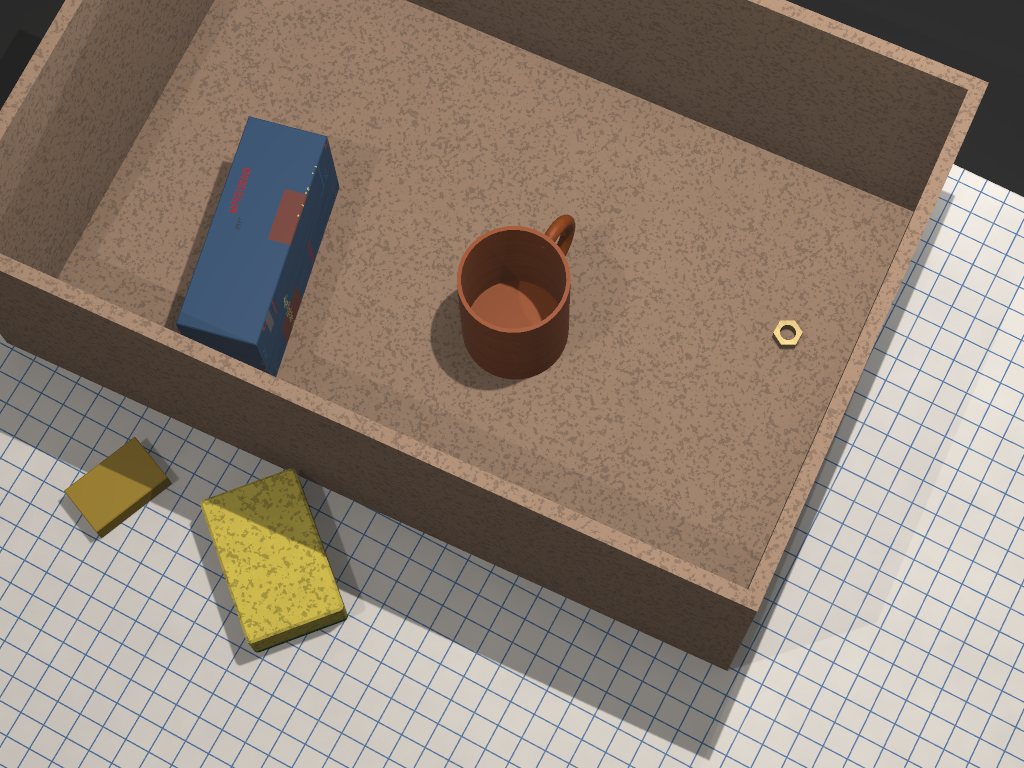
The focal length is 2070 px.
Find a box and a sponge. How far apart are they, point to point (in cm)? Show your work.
Box: pixel (118, 487), depth ≈ 153.2 cm
Sponge: pixel (273, 560), depth ≈ 149.4 cm
Gap across the image ≈ 12.9 cm
Depth gap = 153.2 − 149.4 = 3.8 cm
Total distance = √(gap across the image² + depth gap²) = √(12.9² + 3.8²) = 13.4 cm
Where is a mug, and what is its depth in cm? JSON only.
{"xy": [516, 297], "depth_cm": 158.8}
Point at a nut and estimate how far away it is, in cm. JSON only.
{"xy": [788, 326], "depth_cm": 157.5}
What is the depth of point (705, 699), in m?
1.50
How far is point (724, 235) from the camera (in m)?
1.60
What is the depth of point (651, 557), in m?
1.31
